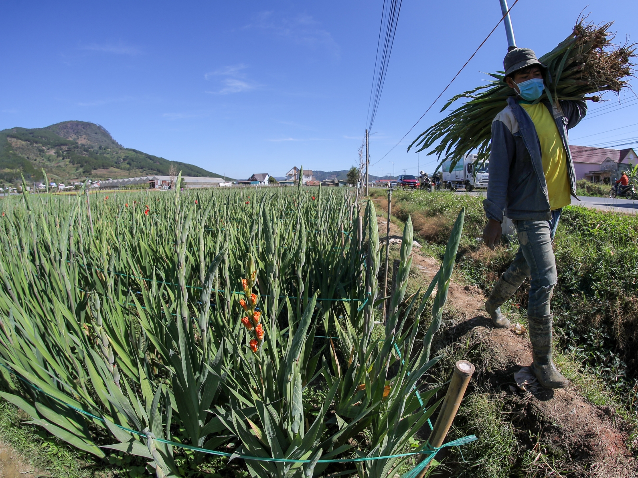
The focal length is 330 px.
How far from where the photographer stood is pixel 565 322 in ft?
8.10

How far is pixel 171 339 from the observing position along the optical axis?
1.32m

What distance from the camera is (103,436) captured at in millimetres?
1409

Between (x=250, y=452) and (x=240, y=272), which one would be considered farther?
(x=240, y=272)

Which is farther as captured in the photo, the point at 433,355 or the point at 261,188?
the point at 261,188

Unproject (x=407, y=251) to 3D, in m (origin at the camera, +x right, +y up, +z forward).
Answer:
(0.26, -0.04, 0.96)

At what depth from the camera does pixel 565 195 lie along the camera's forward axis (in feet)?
5.66

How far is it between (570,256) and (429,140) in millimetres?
1721

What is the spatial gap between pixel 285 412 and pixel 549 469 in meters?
1.26

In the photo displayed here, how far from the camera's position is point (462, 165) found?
74.1 feet

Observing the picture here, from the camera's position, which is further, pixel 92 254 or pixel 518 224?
pixel 92 254

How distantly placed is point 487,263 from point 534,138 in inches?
96.1

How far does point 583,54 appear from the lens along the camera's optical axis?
185 centimetres

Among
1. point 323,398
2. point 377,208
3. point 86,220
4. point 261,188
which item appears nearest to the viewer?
point 323,398

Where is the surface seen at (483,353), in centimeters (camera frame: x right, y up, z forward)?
(102, -72, 200)

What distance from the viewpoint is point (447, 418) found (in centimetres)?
98

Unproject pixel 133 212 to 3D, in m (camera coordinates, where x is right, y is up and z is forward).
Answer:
(-1.69, 0.24, 3.14)

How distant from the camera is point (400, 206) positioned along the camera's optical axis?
34.9 feet

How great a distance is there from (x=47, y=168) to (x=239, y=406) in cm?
10345

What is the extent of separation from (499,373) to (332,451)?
1.37m

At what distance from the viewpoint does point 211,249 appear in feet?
7.80

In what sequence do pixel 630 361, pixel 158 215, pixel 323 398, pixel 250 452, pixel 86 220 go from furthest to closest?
pixel 158 215 > pixel 86 220 > pixel 630 361 > pixel 323 398 > pixel 250 452

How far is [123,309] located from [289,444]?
1411 mm
